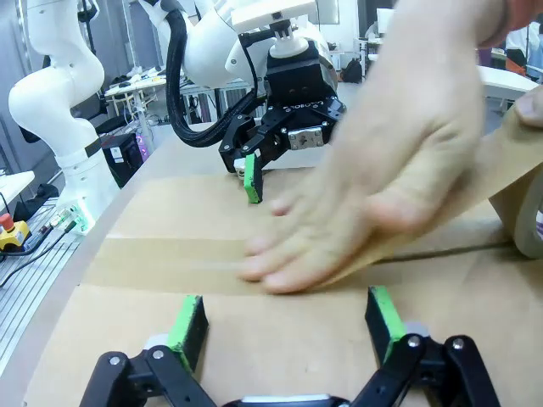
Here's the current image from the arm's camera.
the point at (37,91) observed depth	41.1 cm
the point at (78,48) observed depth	50.1 cm
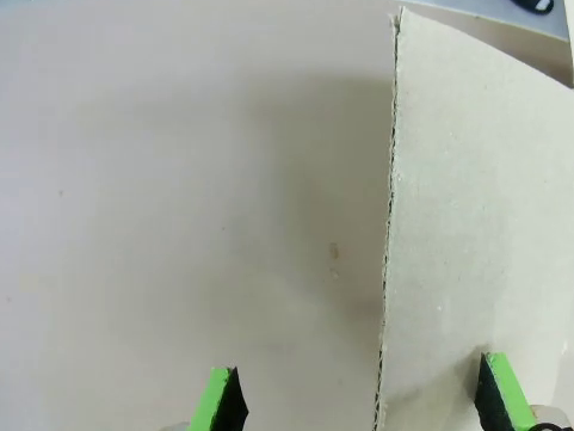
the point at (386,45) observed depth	26.5 cm
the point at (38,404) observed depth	29.1 cm
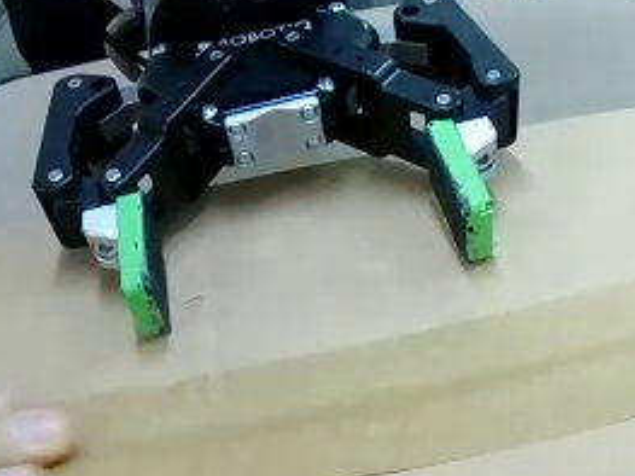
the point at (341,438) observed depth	19.1 cm
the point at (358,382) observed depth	20.6 cm
